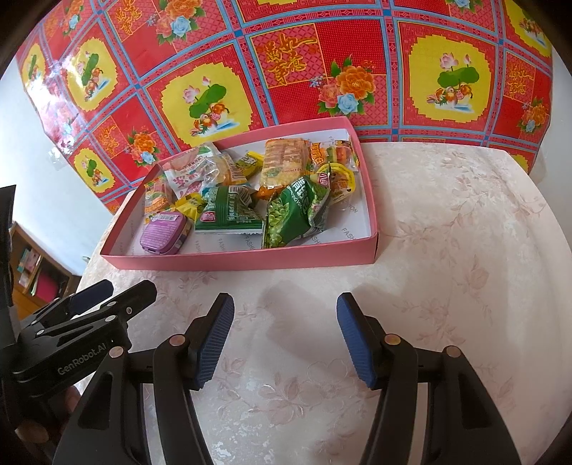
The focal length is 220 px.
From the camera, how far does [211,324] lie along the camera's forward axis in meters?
0.085

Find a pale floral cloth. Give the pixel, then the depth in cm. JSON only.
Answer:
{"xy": [447, 268], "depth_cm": 12.0}

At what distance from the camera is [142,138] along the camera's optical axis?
0.798ft

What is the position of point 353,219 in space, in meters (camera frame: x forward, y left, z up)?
(0.162, -0.051, 0.015)

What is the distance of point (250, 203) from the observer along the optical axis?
18.6 cm

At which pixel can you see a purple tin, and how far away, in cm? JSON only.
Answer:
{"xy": [164, 234], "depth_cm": 18.6}

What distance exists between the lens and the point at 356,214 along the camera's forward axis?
164 millimetres

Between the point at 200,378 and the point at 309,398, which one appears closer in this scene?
the point at 200,378

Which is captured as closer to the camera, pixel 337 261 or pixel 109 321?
pixel 109 321

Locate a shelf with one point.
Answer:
[32, 272]

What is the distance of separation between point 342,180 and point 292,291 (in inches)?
3.66

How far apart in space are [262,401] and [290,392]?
18mm

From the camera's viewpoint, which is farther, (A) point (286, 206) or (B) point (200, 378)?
(A) point (286, 206)

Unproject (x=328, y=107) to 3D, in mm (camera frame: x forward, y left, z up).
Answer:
(205, -46, 145)

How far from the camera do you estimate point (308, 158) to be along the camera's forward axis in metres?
0.196

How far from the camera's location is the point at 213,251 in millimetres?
181

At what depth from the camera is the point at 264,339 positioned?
12.7 centimetres

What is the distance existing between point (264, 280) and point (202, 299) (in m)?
0.051

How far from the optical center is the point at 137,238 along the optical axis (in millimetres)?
227

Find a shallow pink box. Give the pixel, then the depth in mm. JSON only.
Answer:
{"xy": [250, 259], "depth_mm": 143}

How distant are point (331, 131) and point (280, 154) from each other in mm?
73
